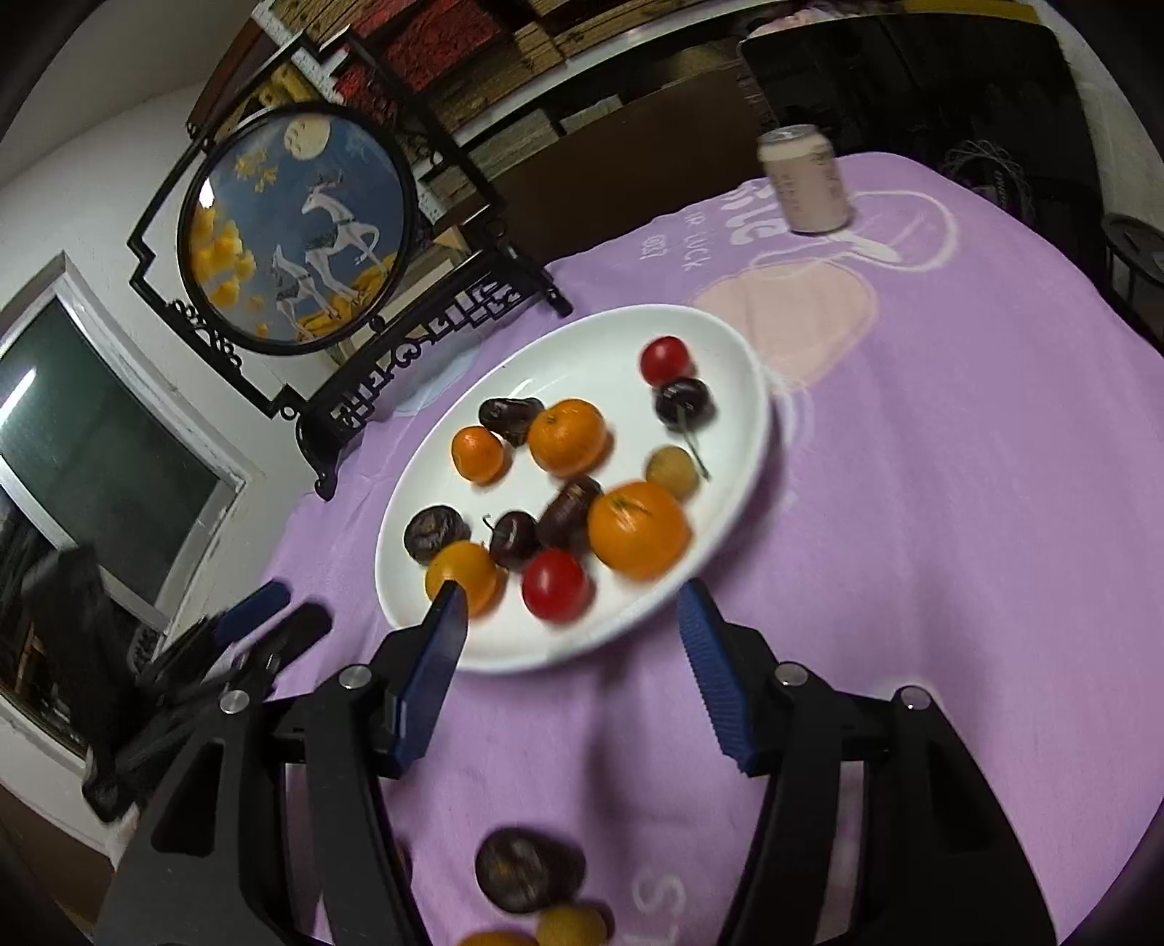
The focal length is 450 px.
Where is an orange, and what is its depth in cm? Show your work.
Location: (636, 527)
Edges: (603, 563), (671, 495)
Apparent size = sqrt((671 - 603)**2 + (563 - 495)**2) = 96 px
Actual size ~ 3.9 cm
Depth = focal length * actual size / apparent size = 450 * 3.9 / 96 = 18.3 cm
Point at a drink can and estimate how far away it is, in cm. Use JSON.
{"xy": [798, 159], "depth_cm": 25.2}
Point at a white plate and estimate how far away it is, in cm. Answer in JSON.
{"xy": [588, 359], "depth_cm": 32.1}
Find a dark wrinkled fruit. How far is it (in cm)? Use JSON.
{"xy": [434, 527], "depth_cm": 26.8}
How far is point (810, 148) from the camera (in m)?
0.244
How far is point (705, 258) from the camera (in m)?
0.366
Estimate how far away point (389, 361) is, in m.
0.512
